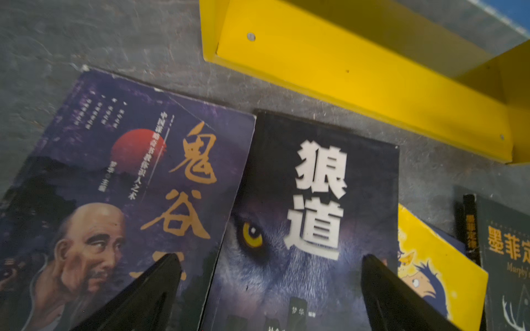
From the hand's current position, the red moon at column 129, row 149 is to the left.
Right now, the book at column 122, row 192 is 11.9 centimeters from the gripper tips.
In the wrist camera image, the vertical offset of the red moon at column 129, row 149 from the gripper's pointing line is 3.0 centimeters up.
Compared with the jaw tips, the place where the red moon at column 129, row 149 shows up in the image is higher.
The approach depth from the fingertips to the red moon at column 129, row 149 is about 7.1 centimeters.
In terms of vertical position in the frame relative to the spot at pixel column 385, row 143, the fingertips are further down.
